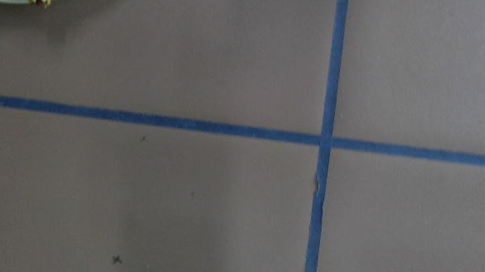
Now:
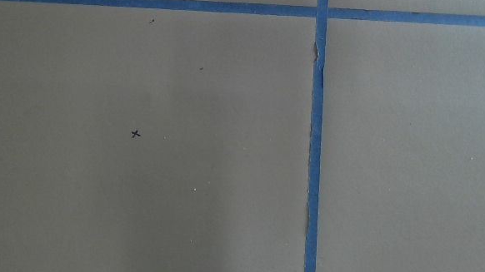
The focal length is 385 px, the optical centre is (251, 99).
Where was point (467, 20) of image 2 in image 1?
[481, 161]
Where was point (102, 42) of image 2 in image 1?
[89, 157]
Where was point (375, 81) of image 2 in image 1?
[377, 221]
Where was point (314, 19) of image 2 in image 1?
[317, 148]
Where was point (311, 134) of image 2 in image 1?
out of view
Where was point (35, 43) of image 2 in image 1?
[17, 154]
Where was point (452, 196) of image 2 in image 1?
out of view
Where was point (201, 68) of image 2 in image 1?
[192, 194]
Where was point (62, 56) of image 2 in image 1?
[44, 170]
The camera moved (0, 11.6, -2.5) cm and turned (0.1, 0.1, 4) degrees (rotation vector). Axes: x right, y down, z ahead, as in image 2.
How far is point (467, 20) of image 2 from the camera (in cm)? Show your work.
Same point in image 1: (481, 161)
Lens distortion: small
Without the rotation = (481, 161) rotated by (-0.1, -0.1, -4) degrees = (484, 145)
Shift in y = 145 - 20 = 125 px
Pixels from centre = 145 - 99 = 46 px
Depth = (focal length * move down - pixels from centre * move ahead) / shift = (385 * 11.6 - 46 * (-2.5)) / 125 = (4466 - (-115)) / 125 = 4581 / 125 = 36.6 cm
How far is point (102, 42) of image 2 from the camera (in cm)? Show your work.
Same point in image 1: (89, 157)
Lens distortion: small
Without the rotation = (89, 157) rotated by (-0.1, -0.1, -4) degrees = (93, 169)
Shift in y = 169 - 42 = 127 px
Pixels from centre = 169 - 99 = 70 px
Depth = (focal length * move down - pixels from centre * move ahead) / shift = (385 * 11.6 - 70 * (-2.5)) / 127 = (4466 - (-175)) / 127 = 4641 / 127 = 36.5 cm
